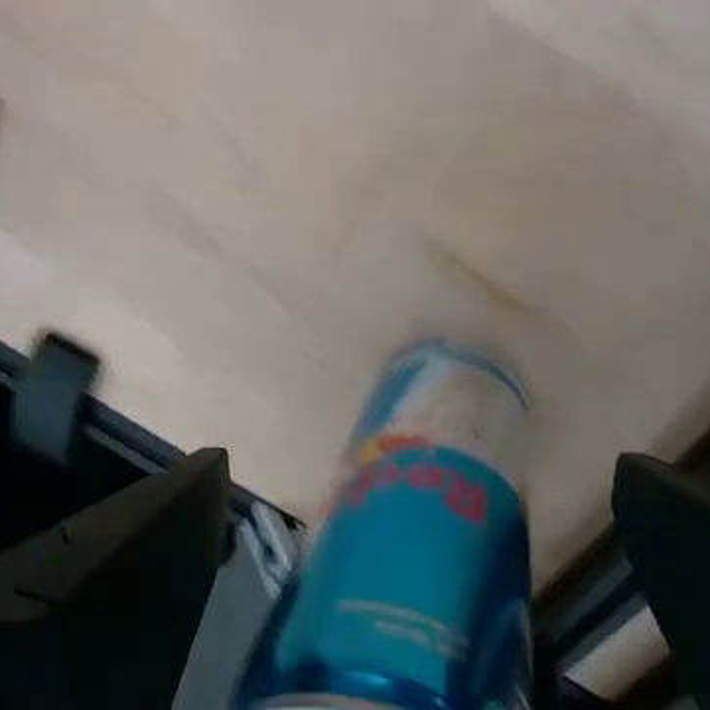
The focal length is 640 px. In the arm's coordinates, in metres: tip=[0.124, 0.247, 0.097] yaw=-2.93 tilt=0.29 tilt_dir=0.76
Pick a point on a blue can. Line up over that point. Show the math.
Blue can: pixel (411, 572)
Where the gripper would land: (481, 263)
Gap right in the picture ≈ -0.003 m
Gap up in the picture ≈ -0.033 m
Picture right, in the arm's axes = (cos(yaw), sin(yaw)) = (cos(-2.93), sin(-2.93)) = (-0.978, -0.210)
Picture up, in the arm's axes = (-sin(yaw), cos(yaw)) = (0.210, -0.978)
Move = gap right × picture right + gap up × picture up = -0.003 × (-0.978, -0.210) + (-0.033) × (0.210, -0.978) = (-0.004, 0.033) m
New position = tip + move = (0.124, 0.247) + (-0.004, 0.033) = (0.120, 0.280) m
Distance to move = √((-0.004)² + 0.033²) = 0.033 m
Lined up to begin with (within 0.02 m)? 0.033 ≥ 0.02, so no
